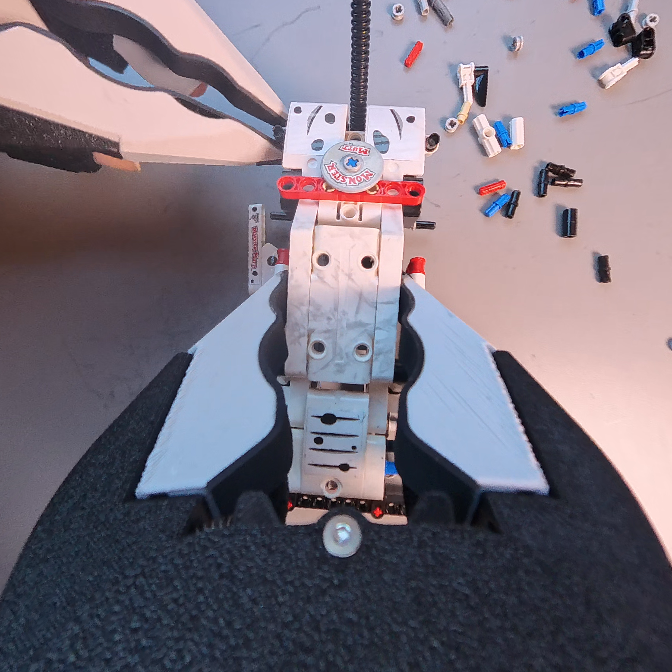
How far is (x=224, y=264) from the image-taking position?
8.36 inches

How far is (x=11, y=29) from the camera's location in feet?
0.34

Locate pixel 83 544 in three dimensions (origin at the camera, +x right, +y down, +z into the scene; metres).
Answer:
(-0.039, 0.032, 0.058)

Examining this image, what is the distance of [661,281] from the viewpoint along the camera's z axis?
0.646 ft

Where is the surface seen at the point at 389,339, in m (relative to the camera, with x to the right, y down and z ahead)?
(0.020, 0.000, 0.125)

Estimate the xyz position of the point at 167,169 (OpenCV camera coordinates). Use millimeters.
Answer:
(-104, -104, 212)

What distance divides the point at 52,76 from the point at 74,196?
12.8 cm

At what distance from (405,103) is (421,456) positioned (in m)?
0.21

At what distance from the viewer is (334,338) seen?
127mm

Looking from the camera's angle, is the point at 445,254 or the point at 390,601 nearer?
the point at 390,601

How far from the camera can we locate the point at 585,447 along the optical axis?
6.9 centimetres

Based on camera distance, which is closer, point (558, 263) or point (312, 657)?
point (312, 657)

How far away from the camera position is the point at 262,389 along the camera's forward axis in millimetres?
83

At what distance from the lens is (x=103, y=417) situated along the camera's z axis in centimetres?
22.0

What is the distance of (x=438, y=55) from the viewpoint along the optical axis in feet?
0.65

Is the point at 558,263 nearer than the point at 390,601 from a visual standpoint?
No

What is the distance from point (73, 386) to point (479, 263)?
0.26 metres

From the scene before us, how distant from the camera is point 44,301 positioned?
219 mm

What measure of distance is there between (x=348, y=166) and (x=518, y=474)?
111 millimetres

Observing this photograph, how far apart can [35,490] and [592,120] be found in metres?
0.40

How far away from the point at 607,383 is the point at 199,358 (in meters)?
0.22
